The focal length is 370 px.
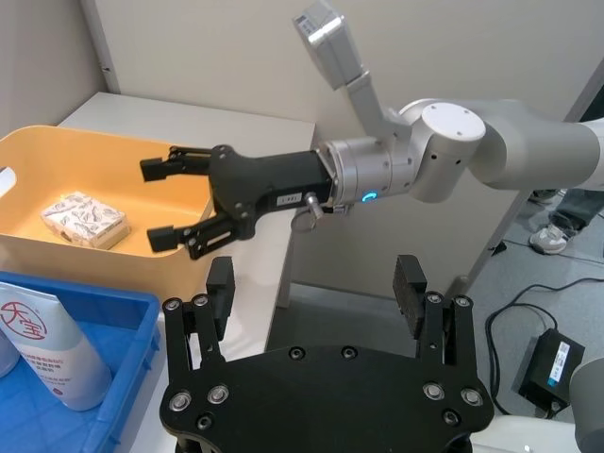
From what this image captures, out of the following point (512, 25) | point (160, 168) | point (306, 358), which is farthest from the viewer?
point (512, 25)

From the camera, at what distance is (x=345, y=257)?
4.024ft

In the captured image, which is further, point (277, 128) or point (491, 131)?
point (277, 128)

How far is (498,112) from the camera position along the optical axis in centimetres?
36.5

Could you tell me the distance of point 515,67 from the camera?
73.8cm

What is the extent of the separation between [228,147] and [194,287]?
235mm

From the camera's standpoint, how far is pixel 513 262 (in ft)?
5.997

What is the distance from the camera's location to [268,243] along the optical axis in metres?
0.580

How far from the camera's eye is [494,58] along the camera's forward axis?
0.732 m

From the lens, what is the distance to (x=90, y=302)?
1.322ft

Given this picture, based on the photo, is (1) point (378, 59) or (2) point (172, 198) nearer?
(2) point (172, 198)

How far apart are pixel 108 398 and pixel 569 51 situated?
925 mm

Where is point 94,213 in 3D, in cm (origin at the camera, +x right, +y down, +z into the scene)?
(-26.3, -1.7, 46.9)

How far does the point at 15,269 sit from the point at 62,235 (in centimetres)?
7.0

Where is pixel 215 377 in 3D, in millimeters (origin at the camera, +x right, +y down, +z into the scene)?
(-28, 48, 119)

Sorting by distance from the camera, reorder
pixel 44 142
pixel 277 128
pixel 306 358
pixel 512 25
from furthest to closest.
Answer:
pixel 277 128, pixel 512 25, pixel 44 142, pixel 306 358

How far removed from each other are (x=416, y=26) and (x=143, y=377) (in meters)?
0.738

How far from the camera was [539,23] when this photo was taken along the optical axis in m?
0.677

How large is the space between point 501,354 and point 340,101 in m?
1.198

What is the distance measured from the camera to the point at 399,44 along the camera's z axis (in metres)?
0.732

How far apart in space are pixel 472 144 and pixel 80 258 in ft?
1.301

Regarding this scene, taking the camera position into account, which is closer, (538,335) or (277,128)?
(277,128)

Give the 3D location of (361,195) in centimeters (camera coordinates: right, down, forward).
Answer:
(5.2, -2.7, 32.0)
